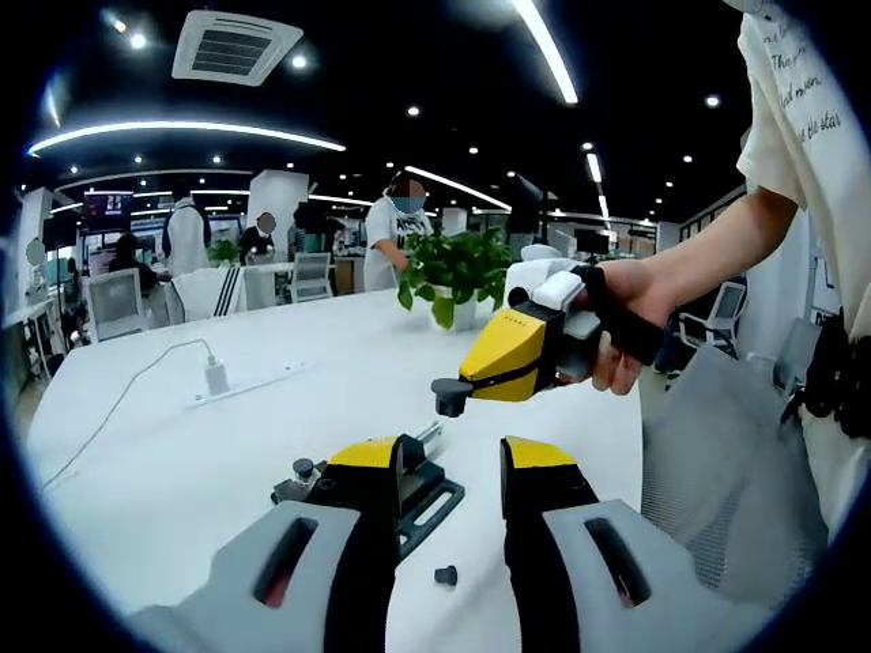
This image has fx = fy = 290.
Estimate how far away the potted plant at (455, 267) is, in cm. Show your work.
True span ≈ 26.1 cm
Edge pixels: (445, 328), (461, 233)
Span in the image = √((461 - 445)² + (328 - 233)²) = 96 px
Depth = focal length · true span / span in the image = 290 · 26.1 / 96 = 78.8 cm
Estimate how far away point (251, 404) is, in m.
0.36
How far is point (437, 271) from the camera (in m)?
0.76
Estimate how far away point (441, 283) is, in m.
0.76
